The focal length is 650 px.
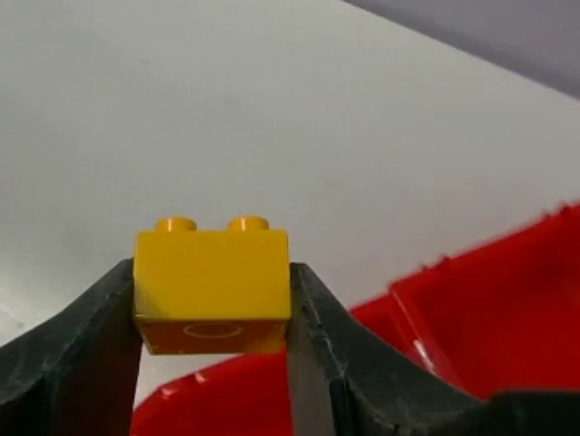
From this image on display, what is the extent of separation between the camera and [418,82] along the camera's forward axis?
52.6 centimetres

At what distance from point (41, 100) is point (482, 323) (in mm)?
369

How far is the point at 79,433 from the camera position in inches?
3.55

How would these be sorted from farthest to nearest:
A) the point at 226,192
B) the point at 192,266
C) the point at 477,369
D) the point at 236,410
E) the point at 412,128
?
the point at 412,128 > the point at 226,192 > the point at 477,369 > the point at 236,410 > the point at 192,266

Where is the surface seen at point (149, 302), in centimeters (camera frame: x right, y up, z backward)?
(-2.7, -1.6, -12.4)

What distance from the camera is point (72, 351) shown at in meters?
0.091

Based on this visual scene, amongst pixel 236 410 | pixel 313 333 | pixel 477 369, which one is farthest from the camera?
pixel 477 369

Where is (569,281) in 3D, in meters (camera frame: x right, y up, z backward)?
(0.188, -0.042, -0.453)

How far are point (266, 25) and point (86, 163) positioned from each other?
0.639 feet

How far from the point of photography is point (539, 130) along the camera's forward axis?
1.681ft

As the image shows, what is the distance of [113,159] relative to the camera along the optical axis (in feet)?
1.573

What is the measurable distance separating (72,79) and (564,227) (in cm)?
37.7

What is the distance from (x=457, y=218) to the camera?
1.556 ft

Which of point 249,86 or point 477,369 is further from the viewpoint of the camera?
point 249,86

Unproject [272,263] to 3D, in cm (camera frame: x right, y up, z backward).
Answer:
(-0.4, -0.9, -12.7)

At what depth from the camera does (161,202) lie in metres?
0.466

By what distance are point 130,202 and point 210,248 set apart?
352 mm

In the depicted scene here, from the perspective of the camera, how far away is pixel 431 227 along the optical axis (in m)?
0.470

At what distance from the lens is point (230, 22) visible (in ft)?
1.792

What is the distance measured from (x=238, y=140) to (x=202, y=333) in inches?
14.72

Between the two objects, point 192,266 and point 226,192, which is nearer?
point 192,266

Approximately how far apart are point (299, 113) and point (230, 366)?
9.21 inches
